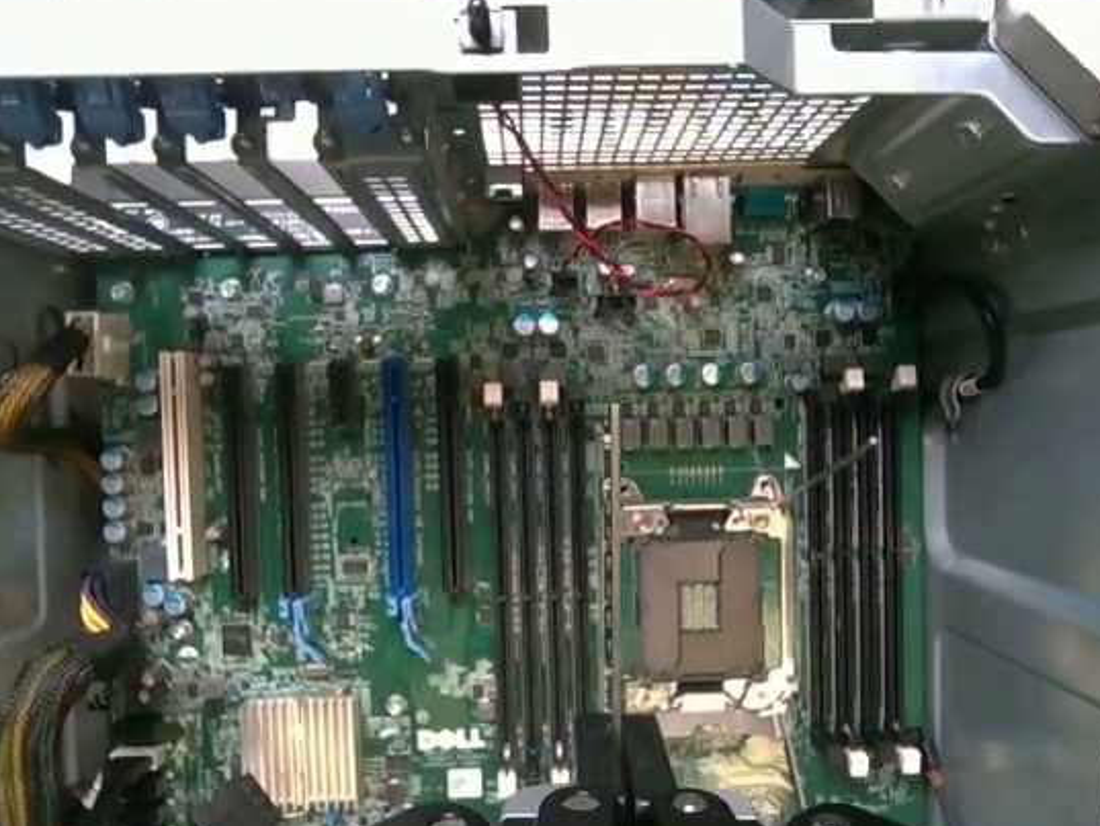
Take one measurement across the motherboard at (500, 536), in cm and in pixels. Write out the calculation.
True span ~ 31.0 cm
Edges: (138, 574), (918, 494)
Span in the image = sqrt((918 - 138)**2 + (574 - 494)**2) = 784 px
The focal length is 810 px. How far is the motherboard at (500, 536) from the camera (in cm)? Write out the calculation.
Depth = focal length * true span / span in the image = 810 * 31.0 / 784 = 32.0 cm
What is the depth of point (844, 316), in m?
0.312
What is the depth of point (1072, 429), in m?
0.236
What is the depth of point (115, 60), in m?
0.161
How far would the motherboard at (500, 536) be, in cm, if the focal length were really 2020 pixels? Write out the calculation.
Depth = focal length * true span / span in the image = 2020 * 31.0 / 784 = 79.9 cm
